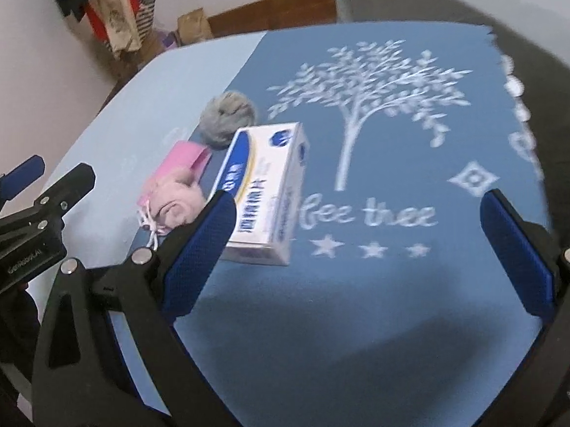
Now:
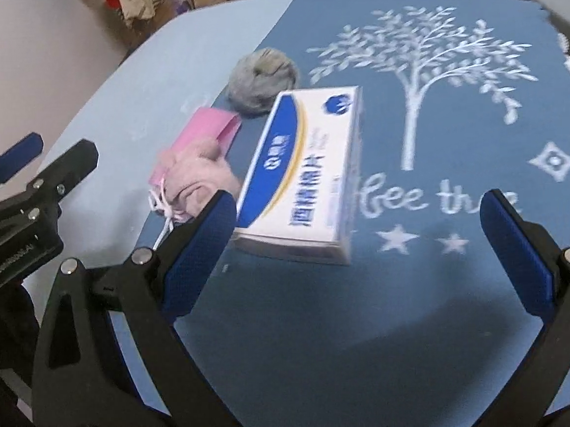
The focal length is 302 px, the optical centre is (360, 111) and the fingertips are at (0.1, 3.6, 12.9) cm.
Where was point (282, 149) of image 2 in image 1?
[236, 175]
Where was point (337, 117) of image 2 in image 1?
[279, 148]
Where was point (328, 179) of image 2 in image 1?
[267, 197]
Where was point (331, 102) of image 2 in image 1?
[275, 137]
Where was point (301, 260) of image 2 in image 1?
[249, 261]
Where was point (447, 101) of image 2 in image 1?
[383, 129]
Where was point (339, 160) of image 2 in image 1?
[276, 183]
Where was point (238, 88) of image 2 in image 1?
[206, 125]
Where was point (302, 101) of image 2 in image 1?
[254, 136]
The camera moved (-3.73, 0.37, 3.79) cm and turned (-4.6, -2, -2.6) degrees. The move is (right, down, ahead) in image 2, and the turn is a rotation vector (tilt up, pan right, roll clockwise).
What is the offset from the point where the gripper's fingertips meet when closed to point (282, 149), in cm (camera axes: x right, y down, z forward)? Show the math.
Match in image 1: (236, 175)
Lens distortion: too large to triangulate
Estimated depth: about 15.7 cm
Right of the camera = (x - centre x) * depth / focal length = (282 - 360) * 15.7 / 302 = -4.1 cm
Down from the camera = (y - centre y) * depth / focal length = (149 - 111) * 15.7 / 302 = 2.0 cm
From the fingertips = (right, down, depth) - fingertips = (-4.1, 2.0, 15.7) - (0.1, 3.6, 12.9) = (-4.2, -1.6, 2.8) cm
Is that point where the fingertips would close? no
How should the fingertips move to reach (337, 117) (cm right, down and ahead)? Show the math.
Match in image 1: (279, 148)
Lens distortion: too large to triangulate
Estimated depth: about 17.0 cm
Right of the camera = (x - centre x) * depth / focal length = (337 - 360) * 17.0 / 302 = -1.3 cm
Down from the camera = (y - centre y) * depth / focal length = (117 - 111) * 17.0 / 302 = 0.3 cm
From the fingertips = (right, down, depth) - fingertips = (-1.3, 0.3, 17.0) - (0.1, 3.6, 12.9) = (-1.4, -3.3, 4.1) cm
Is that point where the fingertips would close? no
